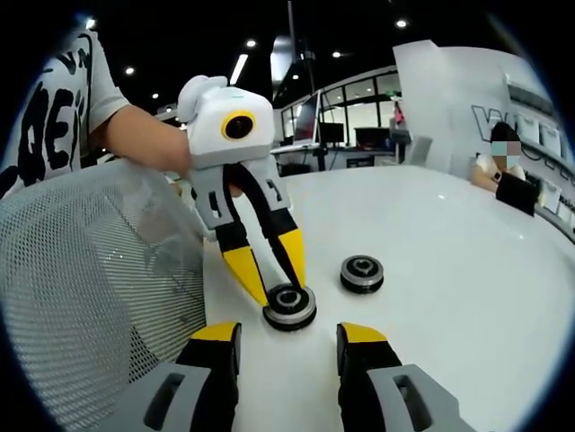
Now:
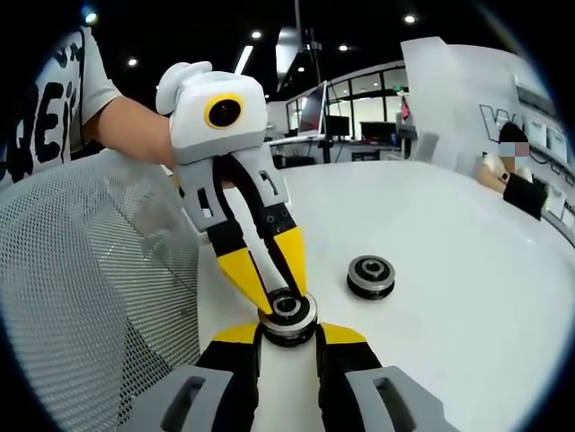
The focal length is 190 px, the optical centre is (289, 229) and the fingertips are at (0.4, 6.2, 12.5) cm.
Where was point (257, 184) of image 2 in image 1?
[264, 190]
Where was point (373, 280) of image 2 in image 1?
[363, 276]
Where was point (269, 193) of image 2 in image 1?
[274, 199]
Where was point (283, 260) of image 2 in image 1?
[286, 257]
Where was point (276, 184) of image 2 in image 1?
[280, 191]
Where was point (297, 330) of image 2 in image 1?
[298, 318]
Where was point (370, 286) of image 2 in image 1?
[361, 282]
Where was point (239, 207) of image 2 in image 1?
[245, 211]
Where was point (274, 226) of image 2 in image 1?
[278, 227]
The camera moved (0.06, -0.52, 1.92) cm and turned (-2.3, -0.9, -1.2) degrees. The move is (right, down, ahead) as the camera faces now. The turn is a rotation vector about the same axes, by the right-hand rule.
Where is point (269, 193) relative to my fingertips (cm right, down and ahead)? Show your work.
Match in image 1: (274, 199)
Lens distortion: small
Without the rotation = (274, 199) rotated by (2.3, 0.9, 1.2) degrees = (278, 191)
Disparity in x = 278 - 269 = 9 px, too small to triangulate
Depth: about 13.8 cm
Right of the camera = (x - centre x) * depth / focal length = (269 - 289) * 13.8 / 190 = -1.5 cm
Down from the camera = (y - centre y) * depth / focal length = (193 - 229) * 13.8 / 190 = -2.6 cm
Offset = (right, down, depth) - fingertips = (-1.5, -2.6, 13.8) - (0.4, 6.2, 12.5) = (-1.9, -8.8, 1.3) cm
Between the fingers? no
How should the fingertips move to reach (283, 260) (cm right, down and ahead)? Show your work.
Match in image 1: (286, 257)
Lens distortion: small
Without the rotation = (286, 257) rotated by (2.3, 0.9, 1.2) degrees = (288, 249)
Disparity in y = 249 - 260 = -11 px
Pixels from centre = 249 - 229 = 20 px
Depth = (focal length * move down - pixels from centre * move ahead) / disparity = (190 * (-0.52) - 20 * 1.92) / (-11) = (-98.8 - 38.4) / (-11) = -137.2 / (-11) = 12.5 cm
Right of the camera = (x - centre x) * depth / focal length = (283 - 289) * 12.5 / 190 = -0.4 cm
Down from the camera = (y - centre y) * depth / focal length = (260 - 229) * 12.5 / 190 = 2.0 cm
Offset = (right, down, depth) - fingertips = (-0.4, 2.0, 12.5) - (0.4, 6.2, 12.5) = (-0.8, -4.2, 0.0) cm
Between the fingers? no
